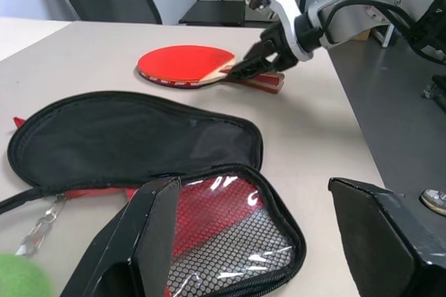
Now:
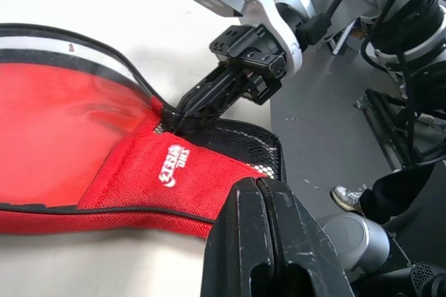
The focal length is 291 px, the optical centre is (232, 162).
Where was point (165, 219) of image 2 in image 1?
out of view
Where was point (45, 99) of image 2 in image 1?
hidden
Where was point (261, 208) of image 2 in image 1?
on the gripper
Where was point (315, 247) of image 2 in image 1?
on the gripper
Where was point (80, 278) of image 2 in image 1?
out of view
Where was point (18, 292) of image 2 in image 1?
out of view
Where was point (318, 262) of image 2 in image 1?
on the gripper
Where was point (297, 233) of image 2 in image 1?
on the gripper
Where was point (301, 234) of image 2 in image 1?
on the gripper
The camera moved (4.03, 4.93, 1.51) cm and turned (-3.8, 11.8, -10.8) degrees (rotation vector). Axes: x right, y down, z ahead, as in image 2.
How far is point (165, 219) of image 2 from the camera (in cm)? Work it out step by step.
Same point in image 1: out of view, so can't triangulate
Estimated depth ≈ 17.7 cm
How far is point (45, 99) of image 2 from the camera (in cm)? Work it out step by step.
Same point in image 1: hidden, so can't triangulate
Estimated depth ≈ 22.1 cm
